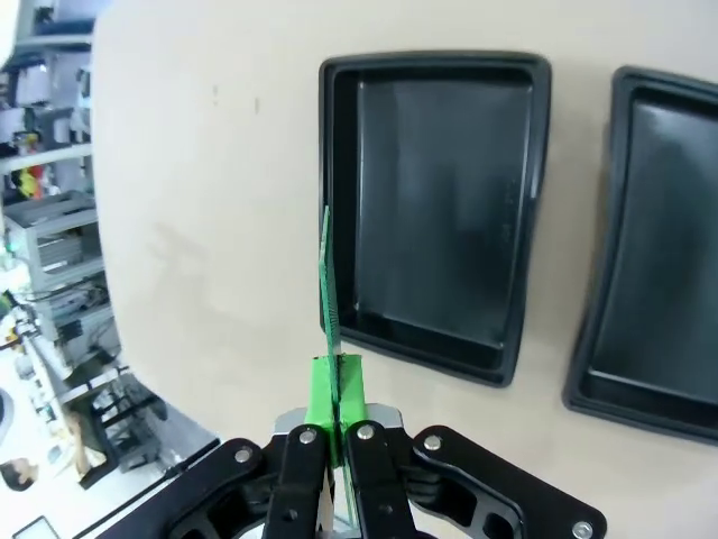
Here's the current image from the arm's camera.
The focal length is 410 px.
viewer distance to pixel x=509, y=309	0.24 meters
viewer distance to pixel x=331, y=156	0.25 meters
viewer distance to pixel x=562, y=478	0.25 meters
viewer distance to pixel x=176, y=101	0.36 meters
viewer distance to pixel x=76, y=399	2.03 meters
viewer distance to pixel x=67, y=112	1.91 meters
